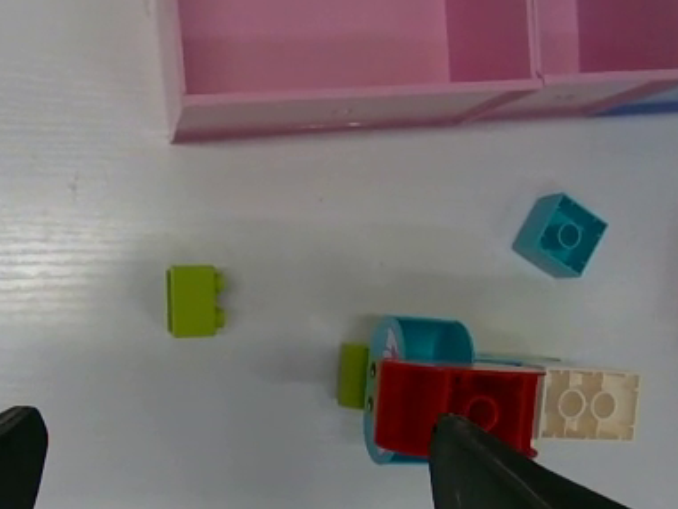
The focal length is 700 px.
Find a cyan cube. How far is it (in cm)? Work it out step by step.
Pixel: (563, 234)
Edges: (541, 269), (579, 205)
Apparent span = sqrt((579 - 541)^2 + (269 - 205)^2) = 74 px
Real span: about 3.7 cm
Distance from the camera = focal length * real span / apparent span = 700 * 3.7 / 74 = 35.0 cm
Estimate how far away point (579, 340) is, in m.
0.38
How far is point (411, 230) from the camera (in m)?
0.36
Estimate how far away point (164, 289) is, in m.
0.34
